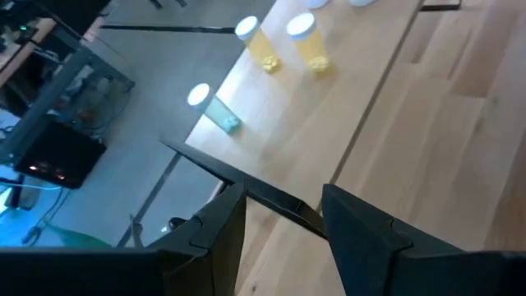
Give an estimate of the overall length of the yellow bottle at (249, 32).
6.5cm
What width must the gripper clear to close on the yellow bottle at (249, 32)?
2.5cm
